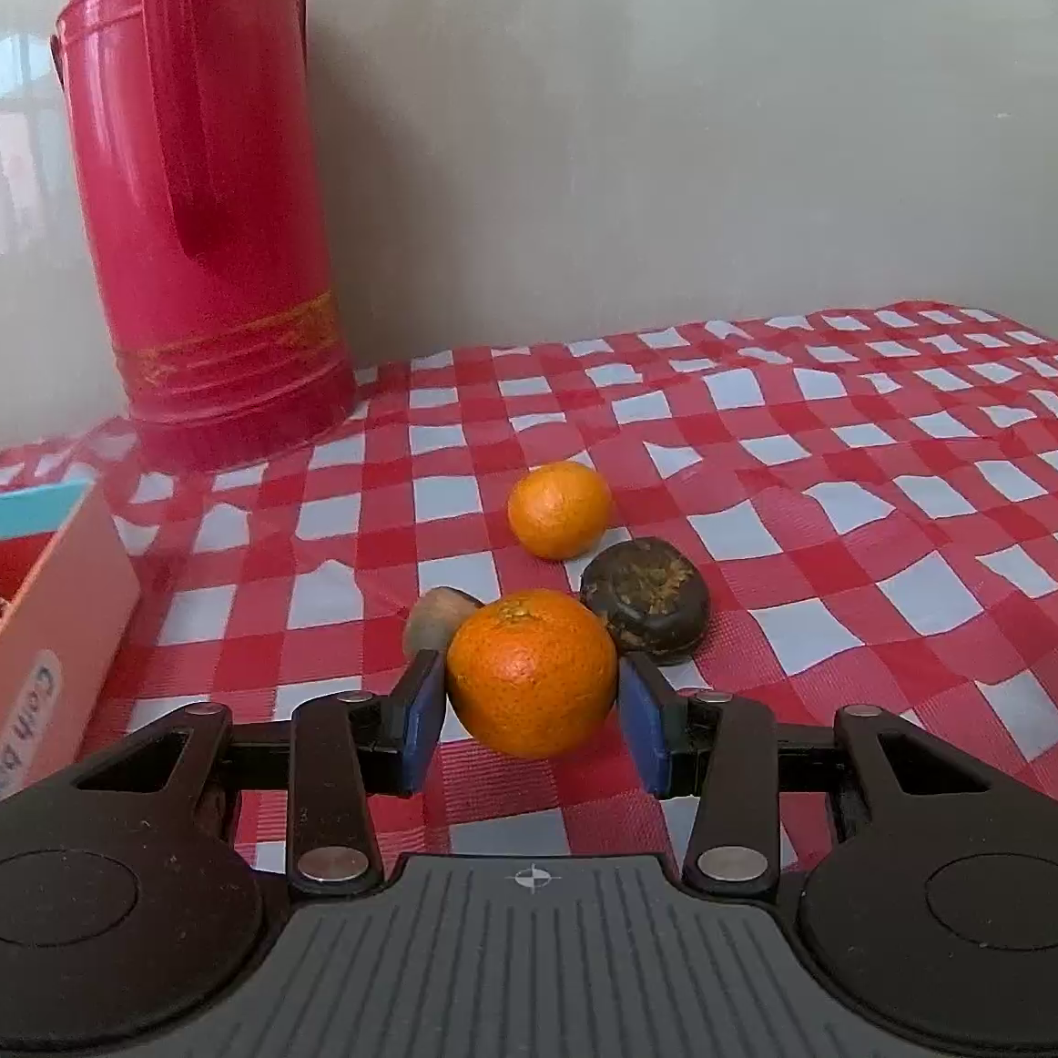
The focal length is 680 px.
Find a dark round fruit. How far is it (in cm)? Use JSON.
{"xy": [644, 599], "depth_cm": 20.6}
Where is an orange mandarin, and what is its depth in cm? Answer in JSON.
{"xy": [533, 672], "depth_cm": 13.0}
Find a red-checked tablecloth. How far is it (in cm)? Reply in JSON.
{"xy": [851, 513], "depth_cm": 26.4}
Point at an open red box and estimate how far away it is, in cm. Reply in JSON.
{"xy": [34, 695], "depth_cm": 16.3}
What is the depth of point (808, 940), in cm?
4.8
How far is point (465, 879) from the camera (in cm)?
5.9
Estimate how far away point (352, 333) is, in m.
0.483
